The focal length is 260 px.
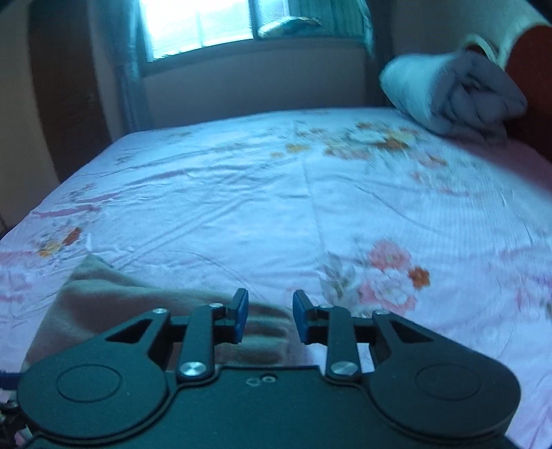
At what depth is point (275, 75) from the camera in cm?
146.9

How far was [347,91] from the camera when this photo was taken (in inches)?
59.79

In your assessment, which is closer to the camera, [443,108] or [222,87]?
[443,108]

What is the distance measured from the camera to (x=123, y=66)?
127.3 centimetres

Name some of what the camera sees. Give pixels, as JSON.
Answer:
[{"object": "pants", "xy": [145, 307]}]

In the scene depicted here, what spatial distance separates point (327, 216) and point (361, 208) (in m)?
0.061

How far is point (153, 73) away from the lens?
1.441 meters

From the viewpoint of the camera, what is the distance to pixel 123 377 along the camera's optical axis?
0.048m

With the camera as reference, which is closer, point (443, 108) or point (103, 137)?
point (443, 108)

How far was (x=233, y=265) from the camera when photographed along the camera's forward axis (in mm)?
329

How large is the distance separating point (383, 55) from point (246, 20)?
3.300 feet

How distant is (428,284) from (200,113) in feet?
5.753

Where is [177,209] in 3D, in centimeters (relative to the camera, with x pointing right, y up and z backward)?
(-17.9, 4.9, -46.9)

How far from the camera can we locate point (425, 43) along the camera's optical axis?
45.50 inches

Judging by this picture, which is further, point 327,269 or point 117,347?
point 327,269

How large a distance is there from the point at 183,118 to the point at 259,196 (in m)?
1.496

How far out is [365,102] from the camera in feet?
5.093

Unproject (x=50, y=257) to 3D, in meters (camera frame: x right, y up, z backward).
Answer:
(-0.481, -0.049, -0.408)
